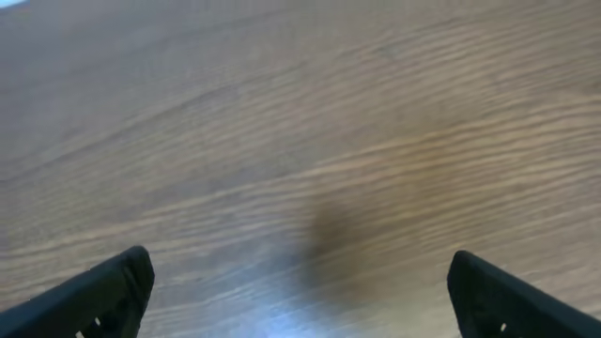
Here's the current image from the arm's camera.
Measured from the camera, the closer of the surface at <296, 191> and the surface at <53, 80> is the surface at <296, 191>.
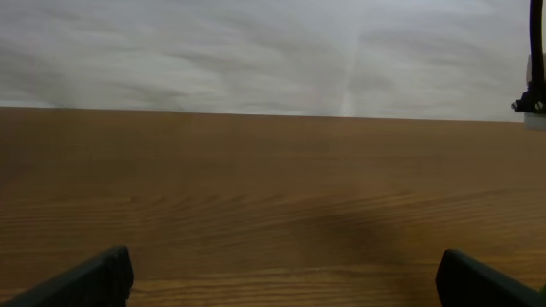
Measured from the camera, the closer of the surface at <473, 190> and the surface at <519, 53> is the surface at <473, 190>.
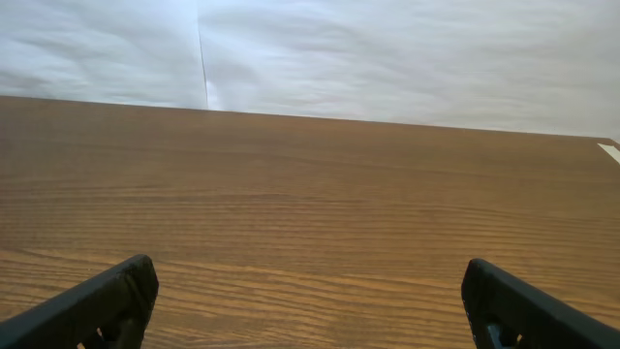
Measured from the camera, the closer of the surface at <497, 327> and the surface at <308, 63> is the surface at <497, 327>.
